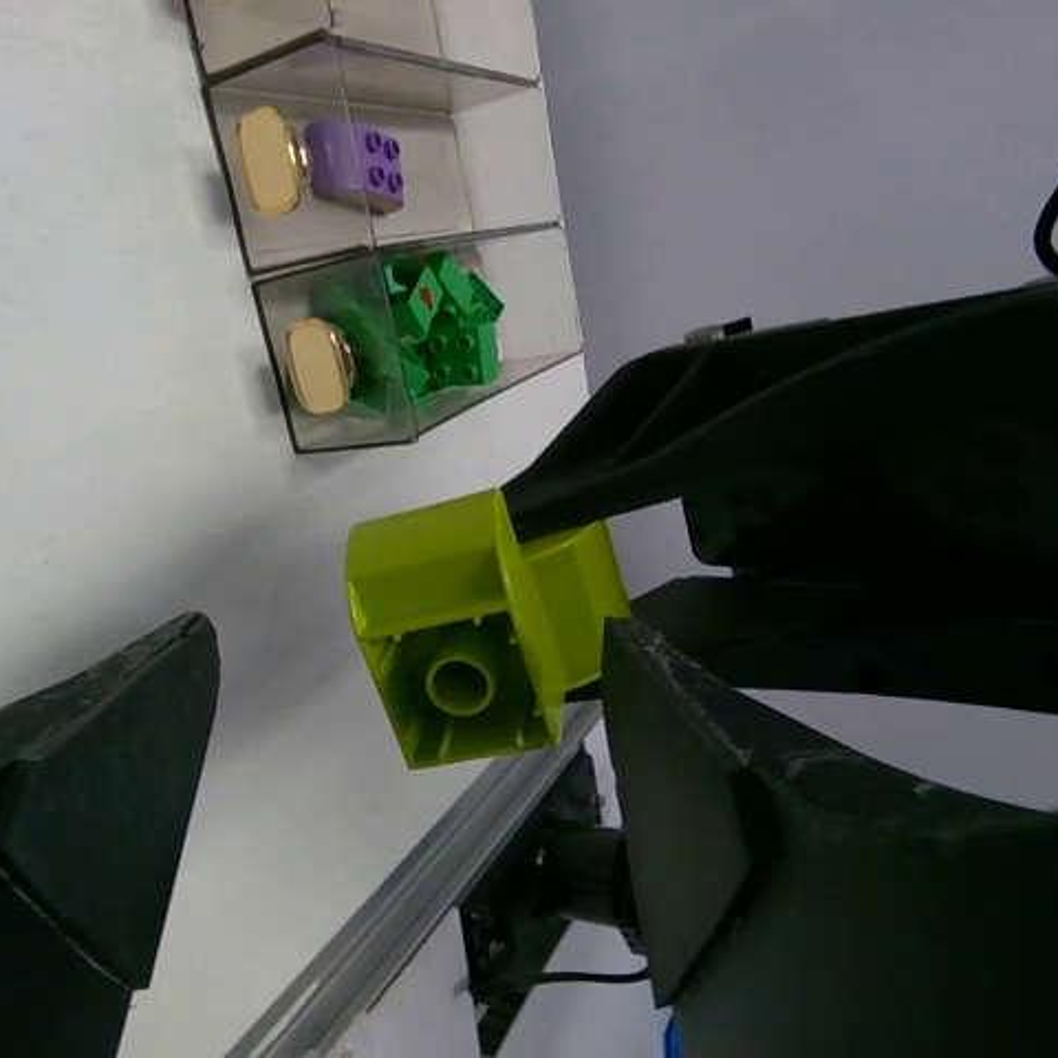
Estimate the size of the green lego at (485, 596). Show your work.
Actual span ~ 5.0 cm
Edge pixels: (460, 498), (525, 747)
Span in the image = sqrt((525 - 460)**2 + (747 - 498)**2) = 257 px
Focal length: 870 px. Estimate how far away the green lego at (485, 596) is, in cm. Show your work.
Distance from the camera = focal length * actual span / span in the image = 870 * 5.0 / 257 = 16.9 cm
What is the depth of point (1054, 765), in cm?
70.0
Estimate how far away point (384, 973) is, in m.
0.434
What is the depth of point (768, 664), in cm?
18.6
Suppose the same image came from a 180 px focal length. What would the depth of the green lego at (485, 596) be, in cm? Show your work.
Distance from the camera = focal length * actual span / span in the image = 180 * 5.0 / 257 = 3.5 cm
